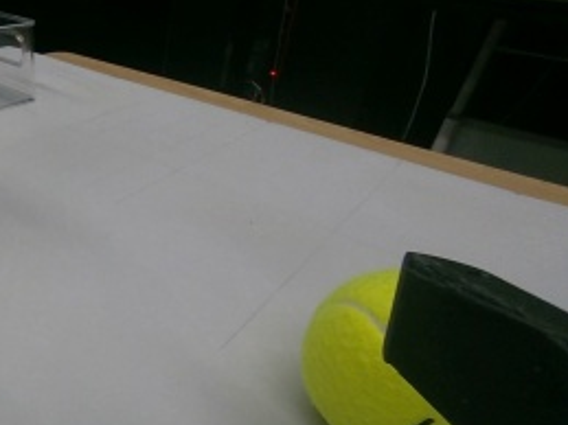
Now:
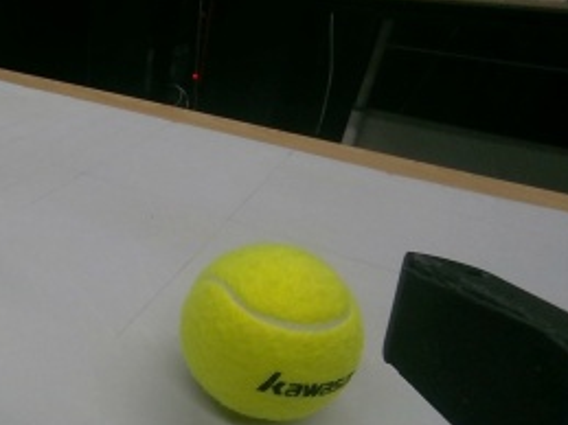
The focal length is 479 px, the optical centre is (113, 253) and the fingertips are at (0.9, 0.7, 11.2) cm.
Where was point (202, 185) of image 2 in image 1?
[304, 191]
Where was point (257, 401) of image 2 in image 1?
out of view
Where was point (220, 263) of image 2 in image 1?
[357, 287]
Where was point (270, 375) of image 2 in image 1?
[421, 421]
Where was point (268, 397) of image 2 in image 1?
out of view
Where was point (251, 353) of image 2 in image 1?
[399, 394]
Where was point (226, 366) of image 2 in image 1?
[366, 404]
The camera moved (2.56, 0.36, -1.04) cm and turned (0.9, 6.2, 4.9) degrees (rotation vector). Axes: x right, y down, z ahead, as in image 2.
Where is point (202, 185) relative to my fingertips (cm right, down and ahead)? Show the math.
Match in image 1: (304, 191)
Lens distortion: small
With the camera's turn undone = (304, 191) rotated by (-0.9, -6.2, -4.9) degrees = (241, 187)
Parallax in x = 241 - 202 = 39 px
Pixels from centre = 241 - 113 = 128 px
Depth = (focal length * move right - pixels from centre * move ahead) / parallax = (479 * 2.56 - 128 * (-1.04)) / 39 = (1226.24 - (-133.12)) / 39 = 1359.36 / 39 = 34.9 cm
Right of the camera = (x - centre x) * depth / focal length = (202 - 113) * 34.9 / 479 = 6.5 cm
Down from the camera = (y - centre y) * depth / focal length = (185 - 253) * 34.9 / 479 = -5.0 cm
From the fingertips = (right, down, depth) - fingertips = (6.5, -5.0, 34.9) - (0.9, 0.7, 11.2) = (5.6, -5.7, 23.7) cm
Is that point where the fingertips would close? no
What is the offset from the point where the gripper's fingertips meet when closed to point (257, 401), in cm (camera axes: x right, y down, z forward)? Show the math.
Match in image 1: out of view, so can't triangulate
Estimated depth ~ 16.1 cm
Right of the camera = (x - centre x) * depth / focal length = (257 - 113) * 16.1 / 479 = 4.8 cm
Down from the camera = (y - centre y) * depth / focal length = (401 - 253) * 16.1 / 479 = 5.0 cm
From the fingertips = (right, down, depth) - fingertips = (4.8, 5.0, 16.1) - (0.9, 0.7, 11.2) = (3.9, 4.3, 4.9) cm
Is that point where the fingertips would close? no
